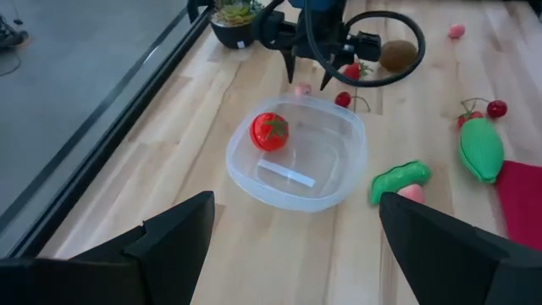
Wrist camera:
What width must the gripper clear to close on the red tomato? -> 0.053 meters
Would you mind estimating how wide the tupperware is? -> 0.184 meters
